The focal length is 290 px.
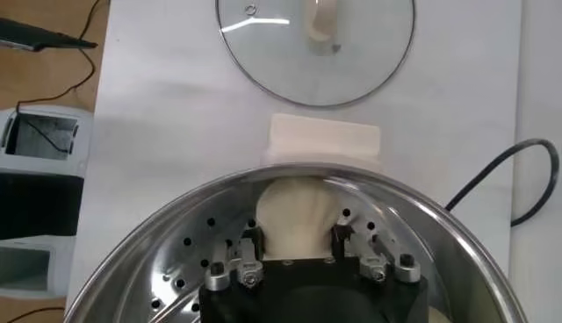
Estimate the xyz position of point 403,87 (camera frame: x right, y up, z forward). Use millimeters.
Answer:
(168, 111, 402)

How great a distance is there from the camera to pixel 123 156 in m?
0.377

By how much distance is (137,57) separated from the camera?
1.266 feet

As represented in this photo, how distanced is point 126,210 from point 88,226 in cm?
5.7

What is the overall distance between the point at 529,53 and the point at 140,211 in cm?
58.1

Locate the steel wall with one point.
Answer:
(157, 254)

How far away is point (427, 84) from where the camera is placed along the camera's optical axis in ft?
1.331

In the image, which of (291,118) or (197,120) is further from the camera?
(197,120)

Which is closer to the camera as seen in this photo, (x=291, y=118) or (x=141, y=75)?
(x=291, y=118)

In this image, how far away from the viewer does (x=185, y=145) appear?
0.378m

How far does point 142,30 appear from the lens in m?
0.388

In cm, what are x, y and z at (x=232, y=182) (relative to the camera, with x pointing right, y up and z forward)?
(-3.5, -1.1, 20.1)

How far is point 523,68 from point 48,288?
118.8cm

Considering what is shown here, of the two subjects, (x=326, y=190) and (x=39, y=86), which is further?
(x=39, y=86)

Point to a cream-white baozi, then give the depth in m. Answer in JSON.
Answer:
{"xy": [296, 211], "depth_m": 0.235}

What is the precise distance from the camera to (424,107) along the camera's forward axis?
1.328 ft

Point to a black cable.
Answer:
(481, 177)

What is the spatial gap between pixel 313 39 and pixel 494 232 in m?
0.375

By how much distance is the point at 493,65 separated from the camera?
0.417m

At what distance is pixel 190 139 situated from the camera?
38.0cm
